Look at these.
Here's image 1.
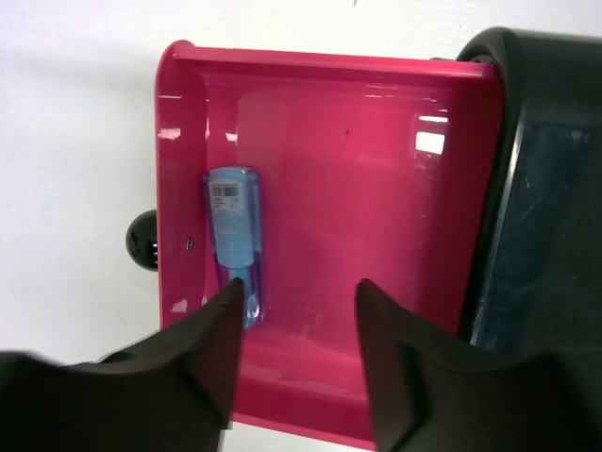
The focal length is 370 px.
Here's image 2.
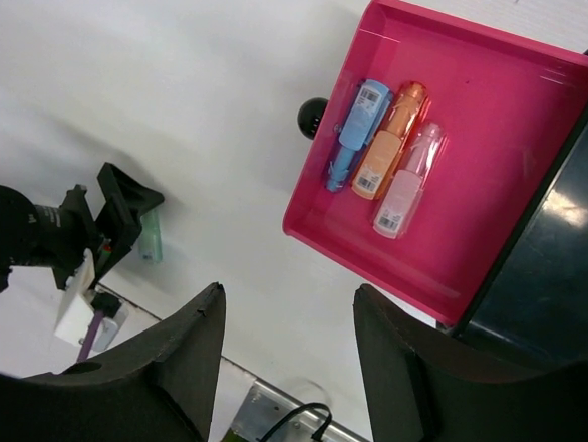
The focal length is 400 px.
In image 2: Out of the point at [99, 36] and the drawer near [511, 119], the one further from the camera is the point at [99, 36].
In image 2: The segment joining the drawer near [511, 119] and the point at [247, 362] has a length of 15.6 in.
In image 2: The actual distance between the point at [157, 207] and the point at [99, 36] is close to 7.7 in.
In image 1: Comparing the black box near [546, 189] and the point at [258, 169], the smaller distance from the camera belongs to the black box near [546, 189].
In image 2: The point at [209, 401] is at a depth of 4.6 in.
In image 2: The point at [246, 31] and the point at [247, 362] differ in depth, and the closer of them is the point at [246, 31].
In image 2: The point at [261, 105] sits 16.3 in from the camera.
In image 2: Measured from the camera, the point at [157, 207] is 18.6 in away.
